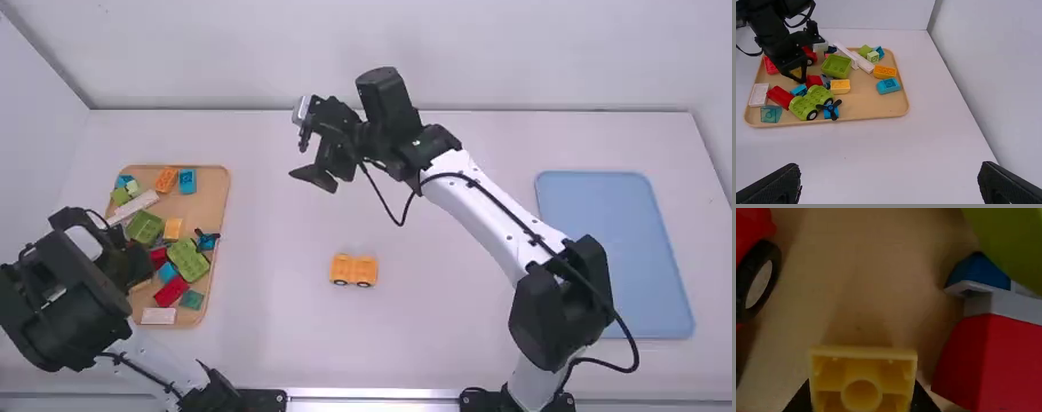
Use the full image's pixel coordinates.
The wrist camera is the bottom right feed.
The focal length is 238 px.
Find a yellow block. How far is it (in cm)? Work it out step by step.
Location: (861, 395)
Edges: (811, 396), (911, 400)
Apparent size = √((911 − 811)² + (400 − 396)²) = 100 px
Actual size ≈ 3.1 cm
Depth = focal length × actual size / apparent size = 238 × 3.1 / 100 = 7.4 cm
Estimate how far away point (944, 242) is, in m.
0.084
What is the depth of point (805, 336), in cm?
9.4
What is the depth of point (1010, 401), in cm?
6.7
